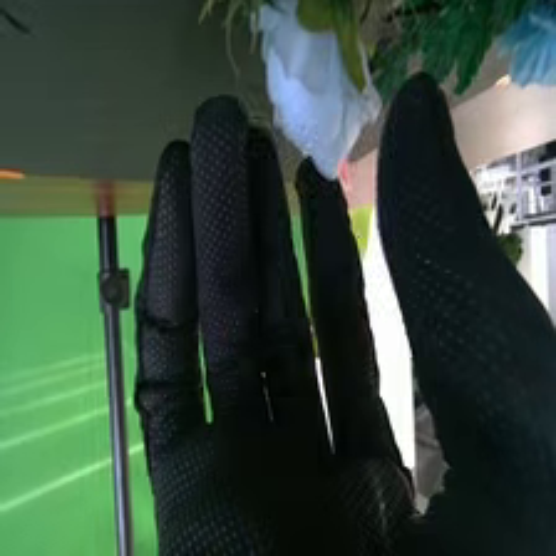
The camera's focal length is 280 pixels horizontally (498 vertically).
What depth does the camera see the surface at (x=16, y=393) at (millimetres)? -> 909 mm
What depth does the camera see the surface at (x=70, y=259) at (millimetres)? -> 973 mm
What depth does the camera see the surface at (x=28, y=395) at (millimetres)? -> 923 mm
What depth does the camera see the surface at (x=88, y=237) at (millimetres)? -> 996 mm
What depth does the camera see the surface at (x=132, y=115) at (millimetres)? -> 180 mm
